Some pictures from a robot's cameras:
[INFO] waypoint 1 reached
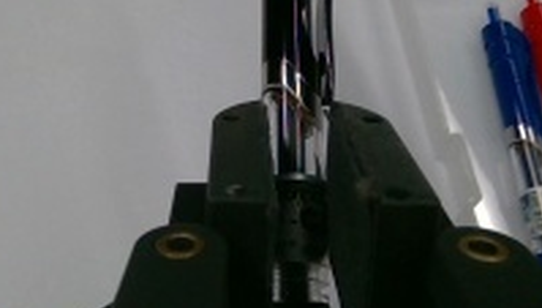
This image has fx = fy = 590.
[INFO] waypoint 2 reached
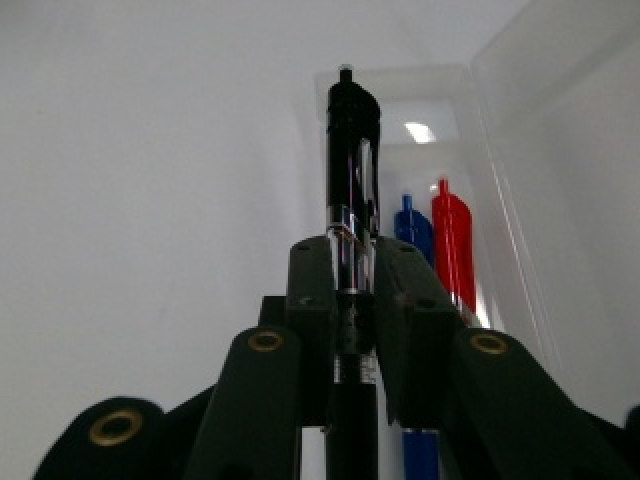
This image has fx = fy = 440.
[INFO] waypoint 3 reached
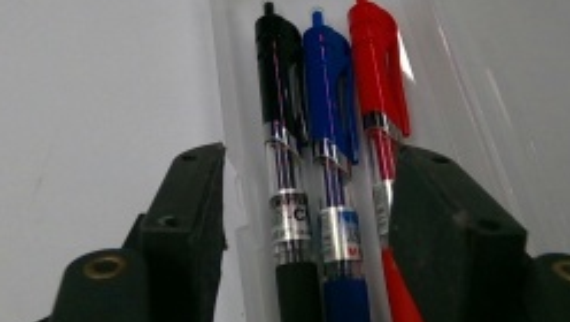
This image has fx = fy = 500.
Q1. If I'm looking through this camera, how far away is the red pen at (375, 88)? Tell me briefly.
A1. Approximately 16 cm.

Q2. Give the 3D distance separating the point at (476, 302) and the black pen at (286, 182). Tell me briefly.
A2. It's about 8 cm.

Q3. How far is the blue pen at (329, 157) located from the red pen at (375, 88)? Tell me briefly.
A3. Straight line: 3 cm.

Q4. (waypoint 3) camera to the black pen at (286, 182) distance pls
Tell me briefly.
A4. The depth is 15 cm.

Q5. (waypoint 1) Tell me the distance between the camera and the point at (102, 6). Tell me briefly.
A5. I'd estimate 23 cm.

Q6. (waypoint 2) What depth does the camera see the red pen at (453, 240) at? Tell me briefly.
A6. The depth is 18 cm.

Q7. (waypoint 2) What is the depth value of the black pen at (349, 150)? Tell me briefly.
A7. It's roughly 12 cm from the lens.

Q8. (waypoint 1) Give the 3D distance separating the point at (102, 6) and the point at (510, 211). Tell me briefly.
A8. It's about 17 cm.

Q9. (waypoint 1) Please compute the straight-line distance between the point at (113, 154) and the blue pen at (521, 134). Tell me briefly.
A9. It comes to 14 cm.

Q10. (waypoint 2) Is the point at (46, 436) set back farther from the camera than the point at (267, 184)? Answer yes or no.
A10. no

